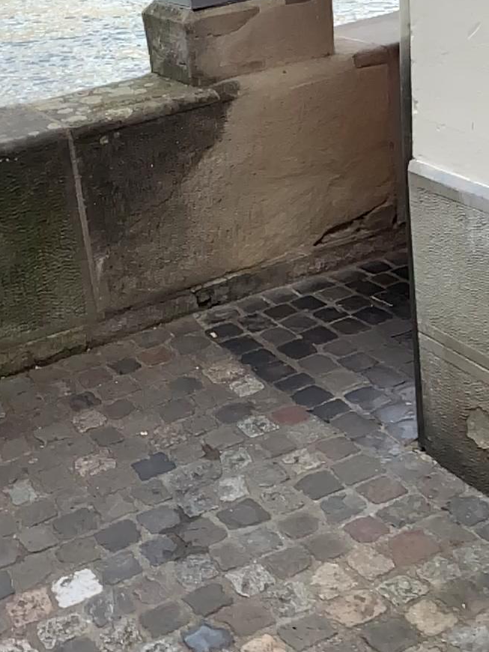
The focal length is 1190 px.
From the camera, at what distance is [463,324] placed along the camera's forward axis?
2530 millimetres

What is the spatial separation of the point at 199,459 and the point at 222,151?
42.1 inches

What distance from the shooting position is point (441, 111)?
2429 millimetres

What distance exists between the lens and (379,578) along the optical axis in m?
2.47

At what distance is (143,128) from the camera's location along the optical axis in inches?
136

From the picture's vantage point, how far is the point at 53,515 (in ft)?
9.22

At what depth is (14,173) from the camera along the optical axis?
330 centimetres

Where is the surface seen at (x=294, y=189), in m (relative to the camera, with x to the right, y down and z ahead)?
(0.16, -0.43, 3.77)

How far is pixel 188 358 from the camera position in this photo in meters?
3.44

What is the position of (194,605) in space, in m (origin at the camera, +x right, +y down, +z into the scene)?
(-0.10, 0.56, 2.46)

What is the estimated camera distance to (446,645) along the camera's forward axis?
7.47 feet

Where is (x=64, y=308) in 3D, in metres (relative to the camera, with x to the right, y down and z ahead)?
(-0.53, -0.05, 3.52)

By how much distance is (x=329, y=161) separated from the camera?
12.5 feet
